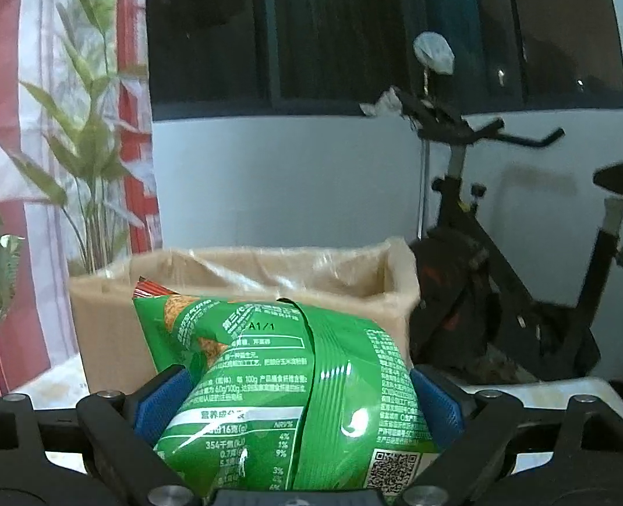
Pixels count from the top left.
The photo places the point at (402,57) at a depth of 1.84 meters.
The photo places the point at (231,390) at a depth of 0.10 meters.
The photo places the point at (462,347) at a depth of 1.43 meters.
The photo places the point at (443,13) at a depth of 1.76 meters.
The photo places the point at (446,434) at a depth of 0.10 meters.
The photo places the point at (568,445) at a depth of 0.06 meters.
